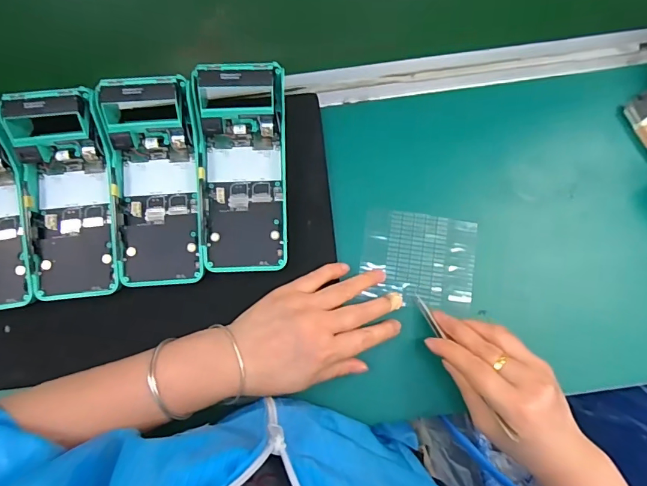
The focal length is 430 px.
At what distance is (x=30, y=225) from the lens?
0.357 metres

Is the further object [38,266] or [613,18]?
[613,18]

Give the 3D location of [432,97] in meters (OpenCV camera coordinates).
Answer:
(0.107, -0.147, 0.456)

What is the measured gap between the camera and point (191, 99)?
359 mm

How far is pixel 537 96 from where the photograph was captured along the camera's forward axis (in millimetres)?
459

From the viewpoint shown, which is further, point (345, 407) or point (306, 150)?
point (306, 150)

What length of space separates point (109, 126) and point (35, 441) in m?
0.241

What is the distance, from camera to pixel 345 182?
0.426 meters

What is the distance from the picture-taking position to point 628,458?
0.633 metres

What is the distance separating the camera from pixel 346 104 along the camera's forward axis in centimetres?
43.6

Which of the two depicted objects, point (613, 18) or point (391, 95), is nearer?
point (391, 95)

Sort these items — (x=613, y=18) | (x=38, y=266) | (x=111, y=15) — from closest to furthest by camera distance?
(x=38, y=266), (x=613, y=18), (x=111, y=15)

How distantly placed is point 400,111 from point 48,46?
108.7cm

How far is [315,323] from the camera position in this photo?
343 mm

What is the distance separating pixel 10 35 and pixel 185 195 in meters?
0.985

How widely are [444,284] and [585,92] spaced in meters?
0.241

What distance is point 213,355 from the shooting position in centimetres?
34.0

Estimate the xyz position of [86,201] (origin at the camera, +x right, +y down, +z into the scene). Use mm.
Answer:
(-216, -38, 375)

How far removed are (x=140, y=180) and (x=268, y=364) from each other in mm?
203

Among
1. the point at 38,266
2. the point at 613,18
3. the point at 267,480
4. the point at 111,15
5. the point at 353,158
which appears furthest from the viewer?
the point at 111,15

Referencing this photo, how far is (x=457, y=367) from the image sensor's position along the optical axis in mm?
353

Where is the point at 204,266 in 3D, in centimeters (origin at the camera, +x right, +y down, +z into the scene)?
(-10.4, 2.0, 36.8)

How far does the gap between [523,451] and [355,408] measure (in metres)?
0.130
